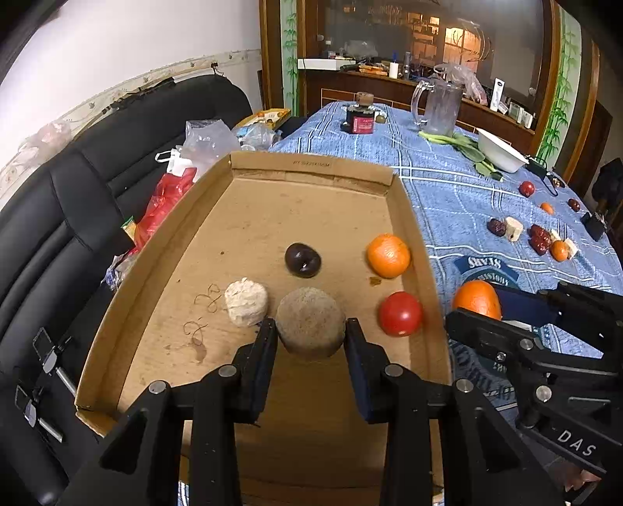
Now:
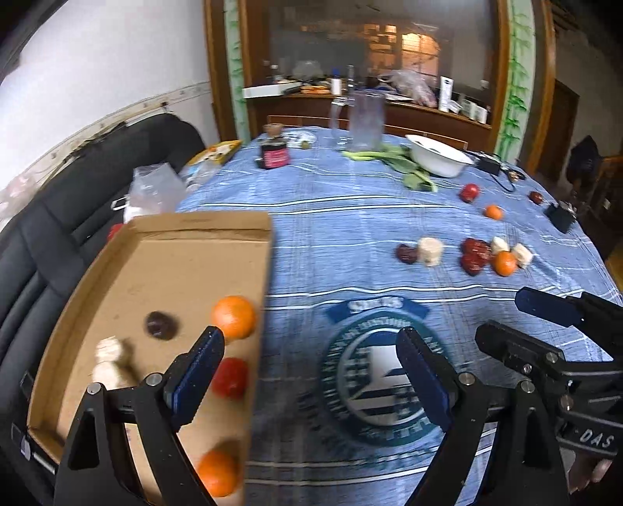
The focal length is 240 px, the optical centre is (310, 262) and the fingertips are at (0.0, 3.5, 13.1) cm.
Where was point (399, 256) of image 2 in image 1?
[491, 228]
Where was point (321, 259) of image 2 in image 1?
[434, 219]
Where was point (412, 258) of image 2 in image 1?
[502, 231]
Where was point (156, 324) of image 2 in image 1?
[304, 256]
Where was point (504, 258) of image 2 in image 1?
[560, 246]
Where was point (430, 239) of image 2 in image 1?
[511, 218]
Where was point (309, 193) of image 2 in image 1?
[409, 161]
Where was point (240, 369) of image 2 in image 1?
[414, 303]
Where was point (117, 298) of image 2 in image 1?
[217, 234]
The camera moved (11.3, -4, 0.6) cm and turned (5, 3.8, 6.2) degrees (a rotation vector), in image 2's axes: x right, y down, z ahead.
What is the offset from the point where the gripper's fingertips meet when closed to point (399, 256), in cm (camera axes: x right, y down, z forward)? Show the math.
In image 1: (491, 228)
Lens distortion: too large to triangulate
Depth by eye ≈ 25.5 cm
Right of the camera ≈ 10.0 cm
Down from the camera ≈ -0.6 cm
From the fingertips = (right, down, depth) − fingertips = (10.0, -0.6, 25.5) − (0.0, 3.5, 13.1) = (10.0, -4.1, 12.4) cm
Between the fingers? no
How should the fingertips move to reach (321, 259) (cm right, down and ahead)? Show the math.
In image 1: (434, 219)
Lens distortion: too large to triangulate
Depth by eye ≈ 26.1 cm
Right of the camera = (x − centre x) × depth ÷ focal length = (321 − 310) × 26.1 ÷ 240 = 1.2 cm
Down from the camera = (y − centre y) × depth ÷ focal length = (259 − 262) × 26.1 ÷ 240 = -0.3 cm
From the fingertips = (right, down, depth) − fingertips = (1.2, -0.3, 26.1) − (0.0, 3.5, 13.1) = (1.2, -3.8, 13.0) cm
Between the fingers? no
